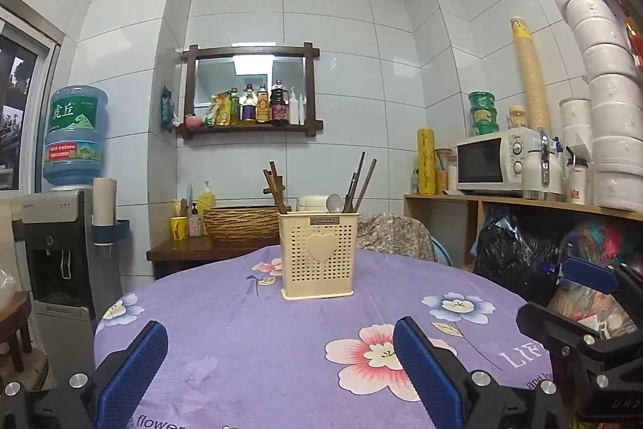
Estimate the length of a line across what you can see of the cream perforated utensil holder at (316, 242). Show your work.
Actual span ≈ 13.2 cm
Edges: (282, 256), (354, 253)
Apparent span = √((354 − 282)² + (256 − 253)²) = 72 px
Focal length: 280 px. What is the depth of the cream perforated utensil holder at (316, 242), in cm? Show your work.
Depth = focal length × actual span / apparent span = 280 × 13.2 / 72 = 51.3 cm
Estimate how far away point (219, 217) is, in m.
1.06
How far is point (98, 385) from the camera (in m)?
0.06
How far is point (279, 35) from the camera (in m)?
1.31
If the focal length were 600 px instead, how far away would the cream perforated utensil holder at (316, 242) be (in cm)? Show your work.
Depth = focal length × actual span / apparent span = 600 × 13.2 / 72 = 110.0 cm
